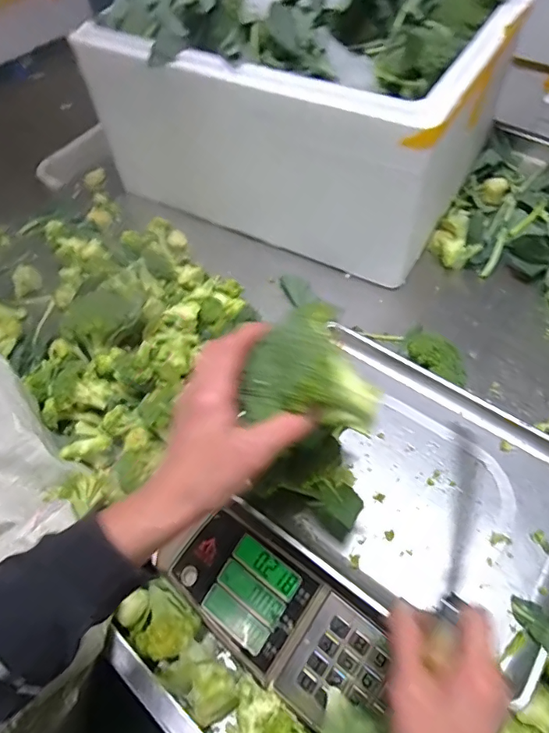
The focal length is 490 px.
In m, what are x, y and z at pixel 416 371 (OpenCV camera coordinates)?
(0.164, 0.006, 0.565)

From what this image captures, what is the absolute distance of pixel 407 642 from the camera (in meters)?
0.327

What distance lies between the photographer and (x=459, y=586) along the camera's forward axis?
0.428m

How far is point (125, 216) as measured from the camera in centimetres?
92.1

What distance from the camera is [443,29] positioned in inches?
28.06

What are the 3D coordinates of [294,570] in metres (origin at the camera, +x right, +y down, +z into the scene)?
(0.019, 0.196, 0.478)

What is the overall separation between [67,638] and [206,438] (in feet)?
0.494

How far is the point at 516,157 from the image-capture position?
0.976 m

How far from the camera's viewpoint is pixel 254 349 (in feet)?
1.139

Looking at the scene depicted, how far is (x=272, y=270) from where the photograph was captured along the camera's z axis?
0.815 meters

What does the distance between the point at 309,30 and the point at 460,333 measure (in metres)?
0.477

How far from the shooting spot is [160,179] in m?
0.863

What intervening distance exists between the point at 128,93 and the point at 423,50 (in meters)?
0.428

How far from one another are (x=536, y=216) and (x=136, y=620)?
83.0 cm

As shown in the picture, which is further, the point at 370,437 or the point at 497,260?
the point at 497,260

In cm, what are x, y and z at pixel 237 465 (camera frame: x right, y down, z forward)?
(-2.3, 6.3, 31.3)

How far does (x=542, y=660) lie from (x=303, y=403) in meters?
0.287

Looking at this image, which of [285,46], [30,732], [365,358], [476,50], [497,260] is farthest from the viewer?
[497,260]

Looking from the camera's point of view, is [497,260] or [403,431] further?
[497,260]

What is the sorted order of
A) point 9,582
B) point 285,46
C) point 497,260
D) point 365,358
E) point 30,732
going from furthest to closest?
point 497,260
point 285,46
point 365,358
point 30,732
point 9,582

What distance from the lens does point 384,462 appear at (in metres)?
0.505

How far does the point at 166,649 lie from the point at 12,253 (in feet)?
2.340

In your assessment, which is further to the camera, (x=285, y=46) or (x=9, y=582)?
(x=285, y=46)
